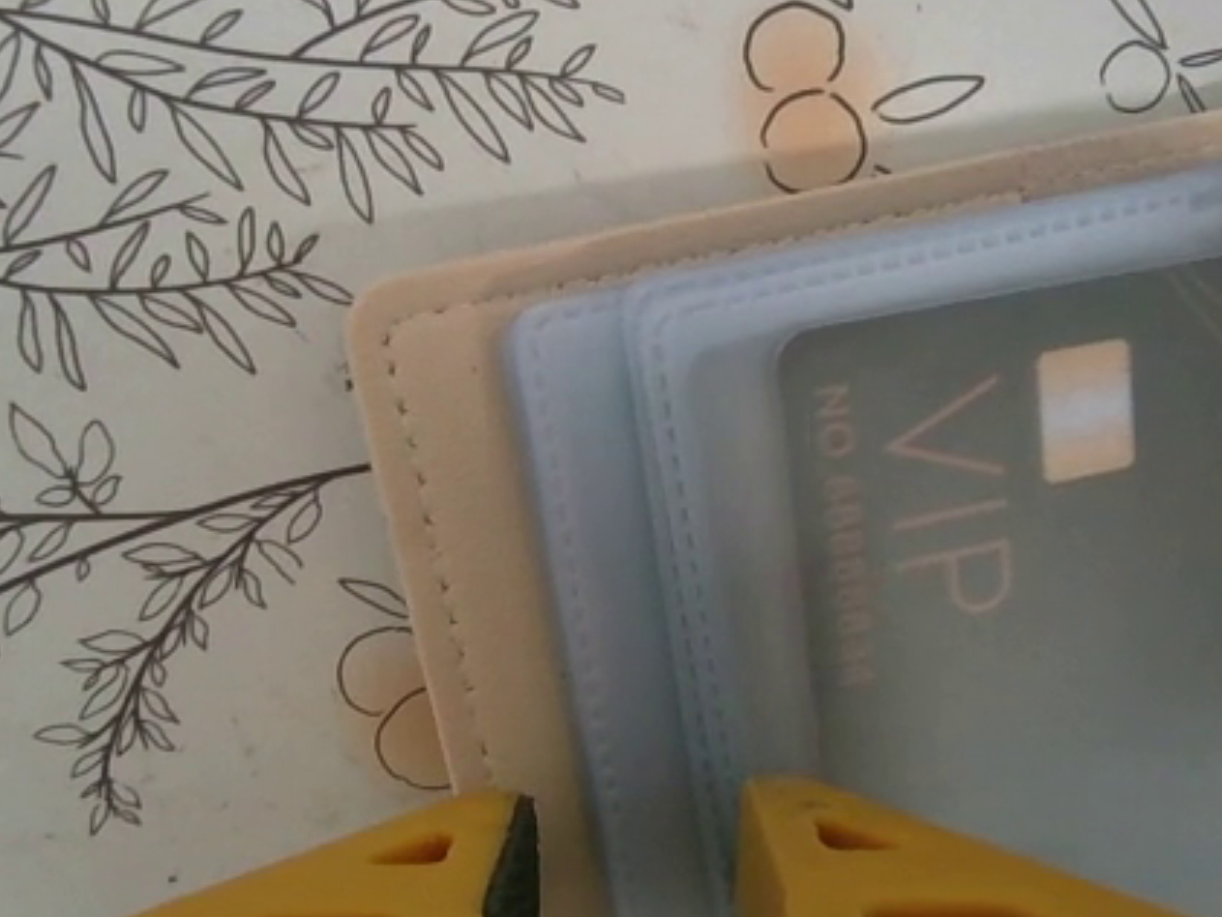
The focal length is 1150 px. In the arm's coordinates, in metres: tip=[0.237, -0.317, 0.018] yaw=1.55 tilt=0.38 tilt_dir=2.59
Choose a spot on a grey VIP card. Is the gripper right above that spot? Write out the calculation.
Grey VIP card: pixel (1020, 494)
Going straight down, the gripper lands at: (626, 818)
Gap right in the image ≈ 0.034 m
Gap up in the image ≈ 0.027 m
Image right, in the arm's axes = (cos(yaw), sin(yaw)) = (cos(1.55), sin(1.55)) = (0.021, 1.000)
Image up, in the arm's axes = (-sin(yaw), cos(yaw)) = (-1.000, 0.021)
Move = gap right * image right + gap up * image up = 0.034 * (0.021, 1.000) + 0.027 * (-1.000, 0.021) = (-0.026, 0.035) m
Goal = tip + move = (0.237, -0.317) + (-0.026, 0.035) = (0.211, -0.282) m
Distance to move = sqrt((-0.026)^2 + 0.035^2) = 0.044 m
Lined up (within 0.02 m)? 0.044 >= 0.02, so no
